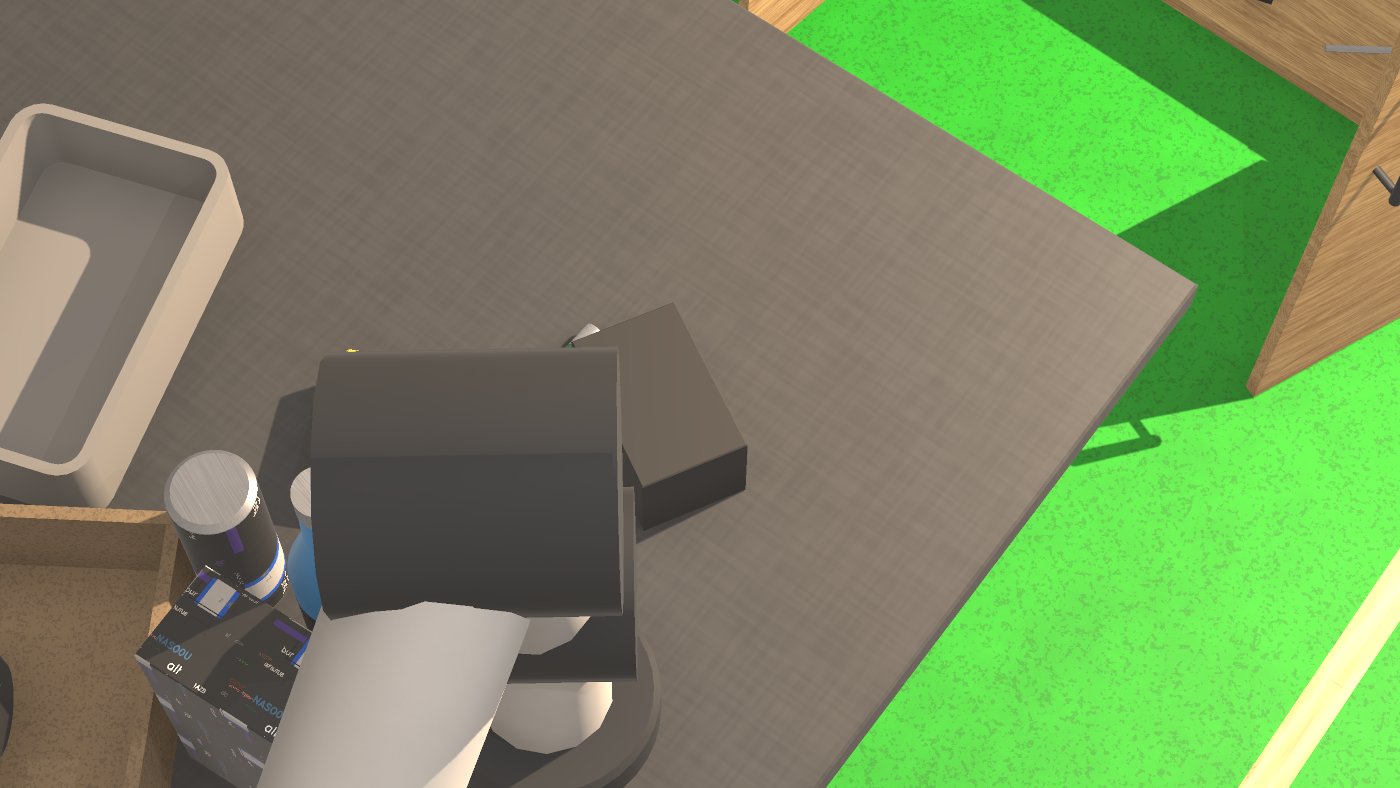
Operator: Calculate the distance from the can seen at (227, 523) to pixel (96, 185).
[A] 0.36 meters [B] 0.68 meters [C] 0.10 meters [D] 0.19 meters
Robot: A
Operator: Calculate the distance from the bin seen at (97, 292) to the box seen at (671, 419).
[A] 0.86 meters [B] 0.40 meters [C] 3.99 meters [D] 1.85 meters
Robot: B
Operator: Calculate the distance from pixel (647, 520) to pixel (693, 185).
[A] 0.39 meters [B] 0.58 meters [C] 0.25 meters
Robot: C
Operator: Calculate the distance from pixel (1039, 411) to pixel (49, 234).
[A] 0.66 meters [B] 0.32 meters
Robot: A
Operator: Calculate the distance from pixel (1311, 383) to pixel (836, 374).
[A] 1.49 meters [B] 1.02 meters
Robot: B
Operator: Does the camera see the can seen at (227, 523) at a greater distance than pixel (96, 185)?
[A] Yes [B] No
Robot: B
